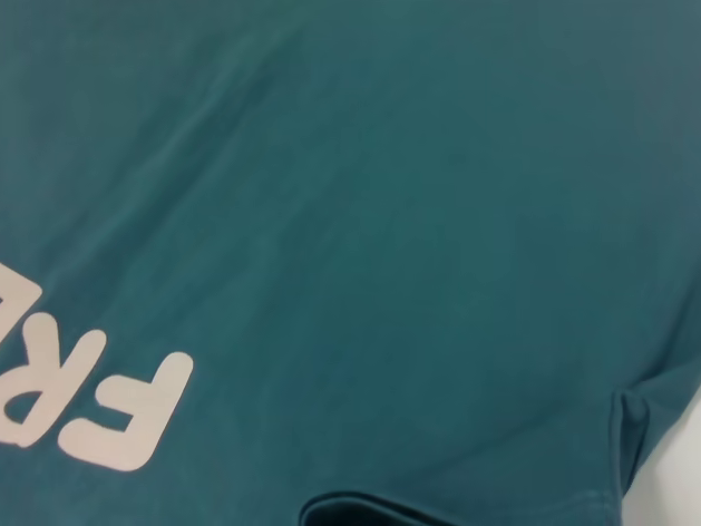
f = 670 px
The spot at (455, 120) appears at a camera distance of 324 mm.
Of the spot at (563, 71) and the spot at (39, 474), the more remote from the camera is the spot at (563, 71).
The spot at (677, 107) has a depth from the camera of 325 mm.
Of the spot at (362, 296) and the spot at (79, 32), the lower depth value goes to the spot at (362, 296).
Measured from the camera, the spot at (484, 37) is 358 mm away.
